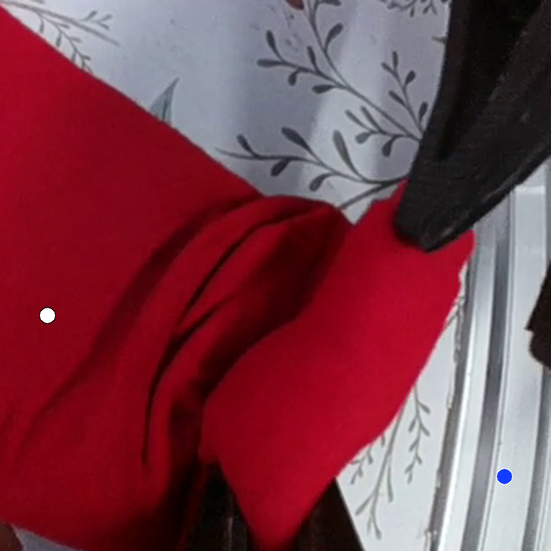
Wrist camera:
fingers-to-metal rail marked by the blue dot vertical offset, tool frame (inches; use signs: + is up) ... -1.8
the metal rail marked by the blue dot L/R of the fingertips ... right
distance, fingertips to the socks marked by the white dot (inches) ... 2.0
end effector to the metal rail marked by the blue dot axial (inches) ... 1.2
